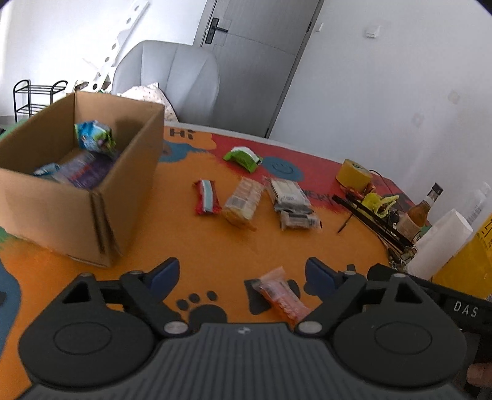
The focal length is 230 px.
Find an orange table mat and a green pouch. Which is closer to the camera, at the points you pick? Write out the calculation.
Orange table mat: at (215, 246), depth: about 26.5 cm
Green pouch: at (243, 158), depth: about 41.2 cm
Depths: 26.5 < 41.2
Answer: orange table mat
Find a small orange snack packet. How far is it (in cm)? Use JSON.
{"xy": [281, 297], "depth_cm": 21.6}
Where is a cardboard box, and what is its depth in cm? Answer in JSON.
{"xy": [123, 191], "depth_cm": 17.8}
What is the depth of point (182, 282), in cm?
21.6
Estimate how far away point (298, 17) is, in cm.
140.6
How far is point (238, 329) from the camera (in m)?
0.06
